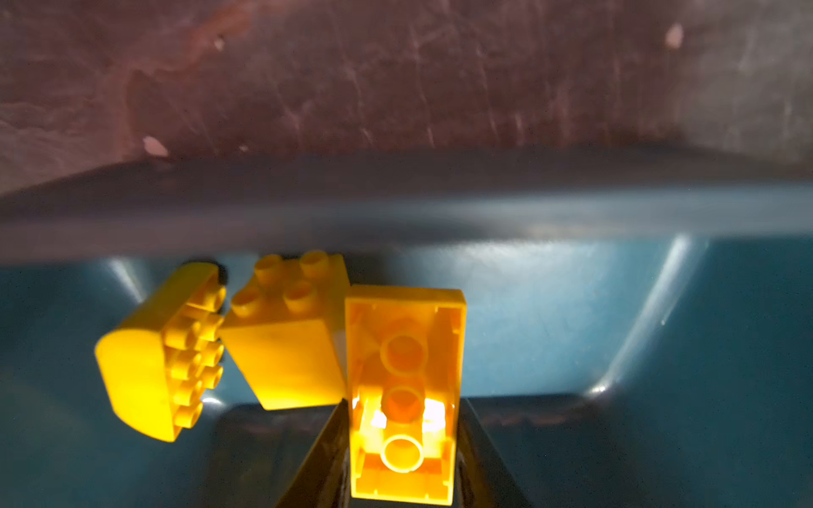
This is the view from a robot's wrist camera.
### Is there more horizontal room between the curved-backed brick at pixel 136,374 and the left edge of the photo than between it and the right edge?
No.

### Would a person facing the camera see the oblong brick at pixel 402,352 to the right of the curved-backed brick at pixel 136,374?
No.

